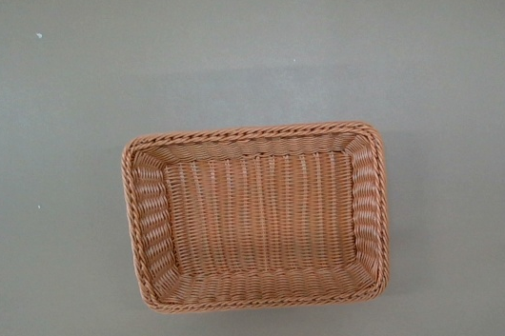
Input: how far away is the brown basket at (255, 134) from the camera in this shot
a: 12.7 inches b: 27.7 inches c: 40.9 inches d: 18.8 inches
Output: d
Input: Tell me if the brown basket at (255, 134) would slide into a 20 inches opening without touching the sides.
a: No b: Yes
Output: b
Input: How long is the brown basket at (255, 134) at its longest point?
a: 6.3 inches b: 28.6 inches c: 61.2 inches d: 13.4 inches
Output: d
